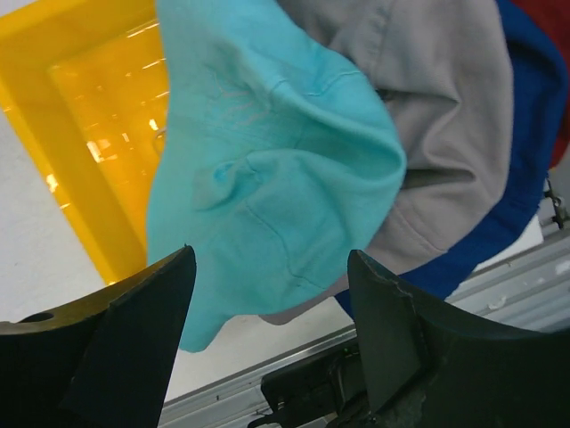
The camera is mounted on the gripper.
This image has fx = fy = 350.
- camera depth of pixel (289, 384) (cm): 37.3
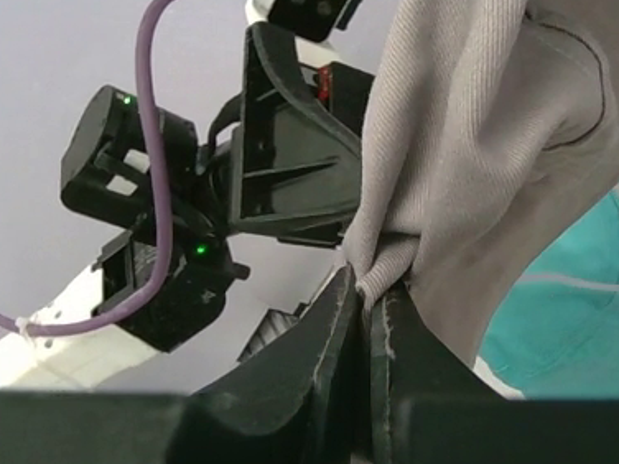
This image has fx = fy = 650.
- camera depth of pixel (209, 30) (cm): 72.8
